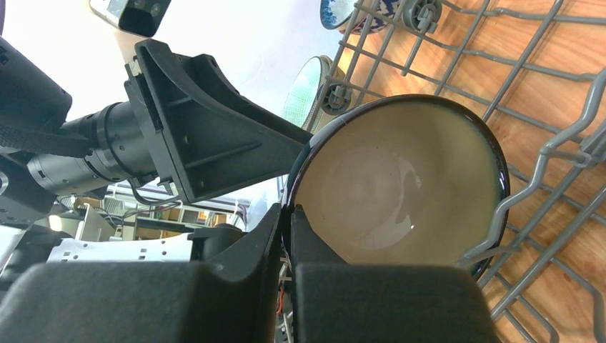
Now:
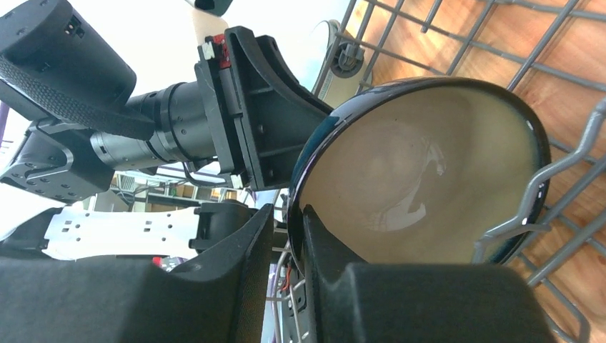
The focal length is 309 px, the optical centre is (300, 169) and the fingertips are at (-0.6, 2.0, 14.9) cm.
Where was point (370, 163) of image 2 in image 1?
[352, 186]
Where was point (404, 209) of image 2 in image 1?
[388, 229]
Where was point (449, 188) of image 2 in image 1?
[426, 209]
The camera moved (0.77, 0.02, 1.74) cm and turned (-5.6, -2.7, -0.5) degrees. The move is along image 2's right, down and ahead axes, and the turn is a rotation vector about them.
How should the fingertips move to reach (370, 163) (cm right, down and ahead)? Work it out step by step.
Same point in image 1: (352, 186)
Lens distortion: small
Without the rotation = (352, 186) rotated by (5.6, 2.7, 0.5) degrees = (367, 156)
Parallax in y = 156 - 163 = -7 px, too small to triangulate
Depth ≈ 15.2 cm
Right of the camera = (x - centre x) · depth / focal length = (370 - 300) · 15.2 / 309 = 3.4 cm
Down from the camera = (y - centre y) · depth / focal length = (163 - 169) · 15.2 / 309 = -0.3 cm
Offset = (right, down, depth) - fingertips = (3.4, -0.3, 15.2) - (-0.6, 2.0, 14.9) = (4.0, -2.3, 0.3) cm
Is that point where the fingertips would close? no
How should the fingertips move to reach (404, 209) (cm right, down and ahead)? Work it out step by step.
Same point in image 1: (388, 229)
Lens distortion: small
Without the rotation = (388, 229) rotated by (5.6, 2.7, 0.5) degrees = (402, 200)
Parallax in y = 200 - 209 = -9 px, too small to triangulate
Depth ≈ 16.6 cm
Right of the camera = (x - centre x) · depth / focal length = (404 - 300) · 16.6 / 309 = 5.6 cm
Down from the camera = (y - centre y) · depth / focal length = (209 - 169) · 16.6 / 309 = 2.1 cm
Offset = (right, down, depth) - fingertips = (5.6, 2.1, 16.6) - (-0.6, 2.0, 14.9) = (6.2, 0.1, 1.7) cm
Is that point where the fingertips would close? no
